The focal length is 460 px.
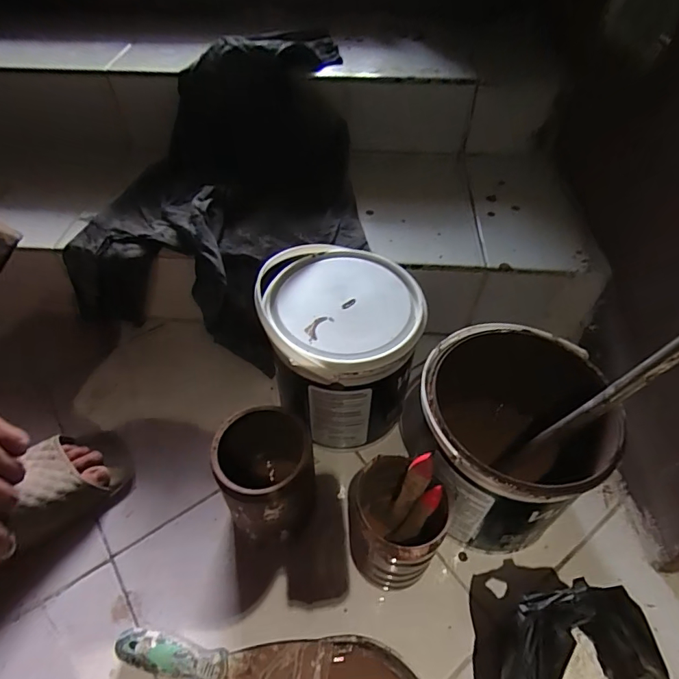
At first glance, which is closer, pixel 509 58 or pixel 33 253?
pixel 33 253

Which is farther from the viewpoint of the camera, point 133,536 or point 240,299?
point 240,299

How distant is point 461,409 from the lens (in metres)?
0.61

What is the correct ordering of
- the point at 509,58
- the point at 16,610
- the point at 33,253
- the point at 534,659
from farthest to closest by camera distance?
1. the point at 509,58
2. the point at 33,253
3. the point at 16,610
4. the point at 534,659

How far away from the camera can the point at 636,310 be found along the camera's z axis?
645mm

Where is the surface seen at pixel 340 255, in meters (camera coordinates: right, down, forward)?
(0.001, -0.105, 0.583)

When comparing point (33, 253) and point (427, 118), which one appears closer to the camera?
point (33, 253)

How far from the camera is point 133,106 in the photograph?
0.89 m

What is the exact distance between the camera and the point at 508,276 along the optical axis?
66.1 centimetres

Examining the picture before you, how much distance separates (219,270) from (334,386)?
0.828 feet

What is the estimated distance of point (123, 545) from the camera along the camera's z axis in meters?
0.54

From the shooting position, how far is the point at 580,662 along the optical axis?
1.367 feet

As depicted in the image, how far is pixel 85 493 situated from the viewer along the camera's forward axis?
0.56 metres

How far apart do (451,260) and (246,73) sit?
1.726 feet

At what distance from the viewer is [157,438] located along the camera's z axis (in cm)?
63.9

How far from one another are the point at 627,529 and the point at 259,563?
43.5 centimetres

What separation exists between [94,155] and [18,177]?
0.19 meters

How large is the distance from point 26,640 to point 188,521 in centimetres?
18.9

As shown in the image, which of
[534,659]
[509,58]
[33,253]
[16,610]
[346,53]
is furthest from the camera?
[346,53]

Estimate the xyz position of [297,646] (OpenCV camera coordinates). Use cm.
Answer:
(-4.2, 30.7, 46.5)

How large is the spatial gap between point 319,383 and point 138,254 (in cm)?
36.5

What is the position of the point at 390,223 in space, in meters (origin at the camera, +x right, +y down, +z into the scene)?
(0.080, -0.181, 0.722)

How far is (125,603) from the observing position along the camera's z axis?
0.51 meters
